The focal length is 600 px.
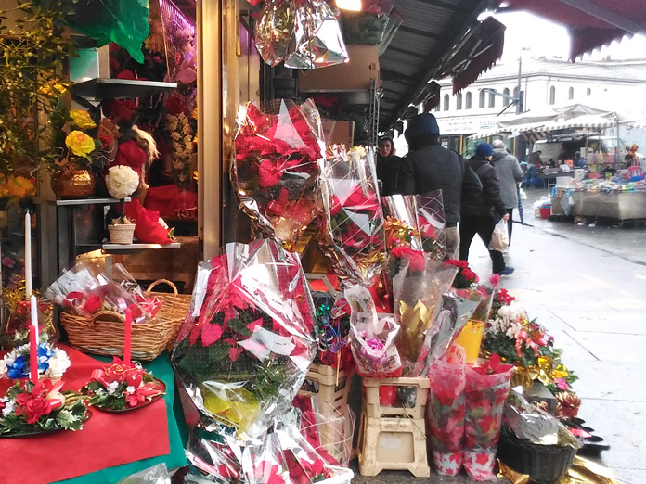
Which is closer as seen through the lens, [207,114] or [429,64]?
[207,114]

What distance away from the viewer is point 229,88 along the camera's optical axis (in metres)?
3.41

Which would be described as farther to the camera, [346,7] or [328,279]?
[346,7]

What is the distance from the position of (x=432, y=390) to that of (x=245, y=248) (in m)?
1.35

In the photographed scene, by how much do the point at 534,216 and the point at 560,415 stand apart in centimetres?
1700

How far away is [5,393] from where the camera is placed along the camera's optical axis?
6.79ft

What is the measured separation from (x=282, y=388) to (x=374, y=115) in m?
3.23

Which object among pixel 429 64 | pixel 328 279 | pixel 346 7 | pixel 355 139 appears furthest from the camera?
pixel 429 64

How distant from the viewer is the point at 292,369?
2509 millimetres

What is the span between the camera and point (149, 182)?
12.3ft

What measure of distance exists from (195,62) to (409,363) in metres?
2.17

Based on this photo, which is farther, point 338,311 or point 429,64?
point 429,64

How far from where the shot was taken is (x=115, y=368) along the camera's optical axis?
227 centimetres

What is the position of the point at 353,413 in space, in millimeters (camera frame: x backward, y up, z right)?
(-3360, -964, 169)

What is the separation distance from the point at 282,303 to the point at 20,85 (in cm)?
131

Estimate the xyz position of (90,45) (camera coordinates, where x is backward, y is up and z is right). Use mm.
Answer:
(-2714, 897, -1062)

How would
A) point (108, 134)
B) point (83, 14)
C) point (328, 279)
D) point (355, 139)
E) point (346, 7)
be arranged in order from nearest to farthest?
point (83, 14) < point (108, 134) < point (328, 279) < point (346, 7) < point (355, 139)

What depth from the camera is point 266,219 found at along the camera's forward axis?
10.4 ft

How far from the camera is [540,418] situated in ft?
10.8

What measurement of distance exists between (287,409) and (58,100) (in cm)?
169

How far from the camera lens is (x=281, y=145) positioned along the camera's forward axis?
9.99 ft

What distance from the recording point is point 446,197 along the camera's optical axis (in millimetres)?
6226

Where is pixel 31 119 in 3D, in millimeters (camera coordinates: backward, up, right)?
(-2749, 569, -1350)
